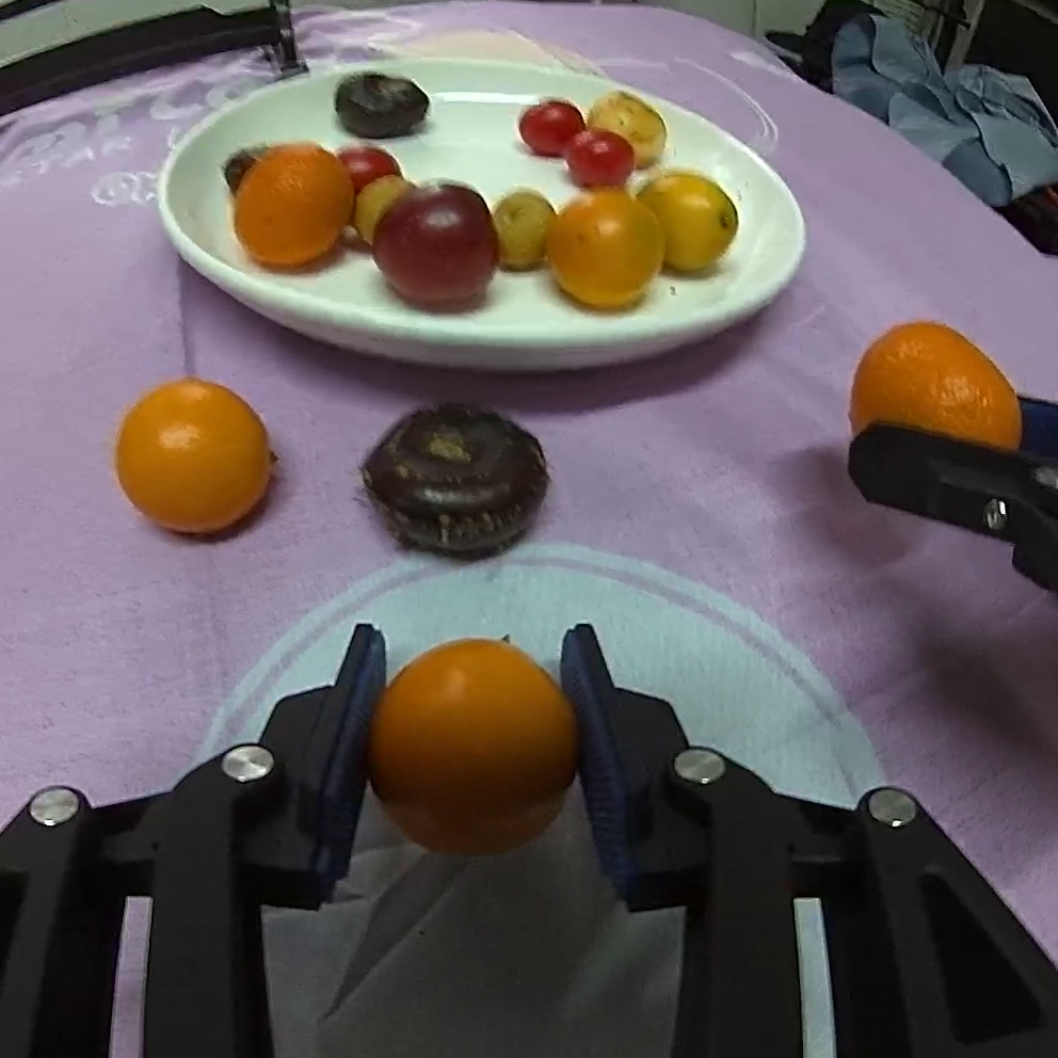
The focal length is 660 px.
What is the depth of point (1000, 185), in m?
0.64
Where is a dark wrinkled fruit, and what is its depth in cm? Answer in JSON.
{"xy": [455, 492], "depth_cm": 14.3}
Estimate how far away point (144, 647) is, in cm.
13.4
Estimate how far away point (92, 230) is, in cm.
23.8
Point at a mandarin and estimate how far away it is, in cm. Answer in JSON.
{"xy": [935, 385], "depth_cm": 11.6}
